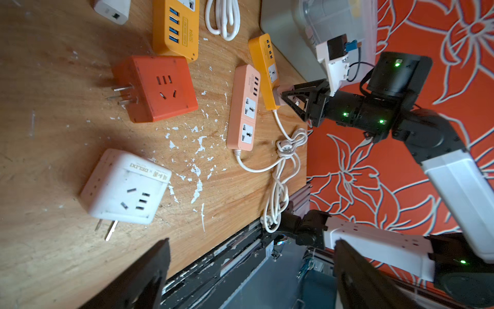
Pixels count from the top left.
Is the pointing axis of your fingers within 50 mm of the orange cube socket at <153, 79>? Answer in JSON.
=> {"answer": false}
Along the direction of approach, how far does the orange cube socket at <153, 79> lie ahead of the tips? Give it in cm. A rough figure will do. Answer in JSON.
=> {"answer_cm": 12}
